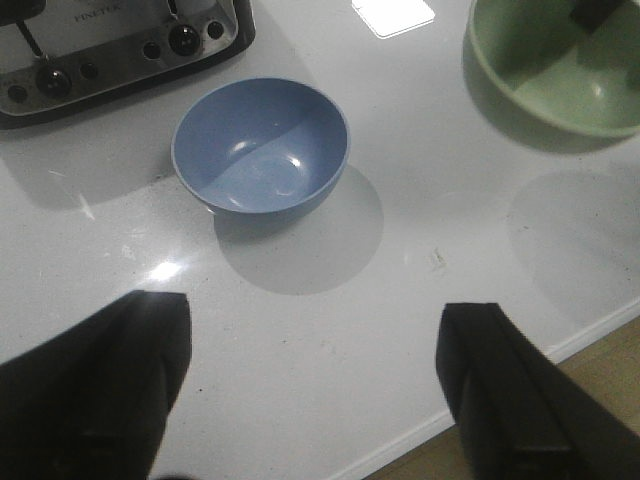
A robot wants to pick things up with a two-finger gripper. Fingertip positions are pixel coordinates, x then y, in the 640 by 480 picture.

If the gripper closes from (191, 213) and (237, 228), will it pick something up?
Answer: No

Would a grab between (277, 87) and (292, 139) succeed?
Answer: Yes

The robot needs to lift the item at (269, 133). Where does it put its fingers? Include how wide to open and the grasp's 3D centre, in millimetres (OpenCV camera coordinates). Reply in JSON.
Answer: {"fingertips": [[292, 159], [376, 160]], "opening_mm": 67, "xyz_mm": [11, -46, 392]}

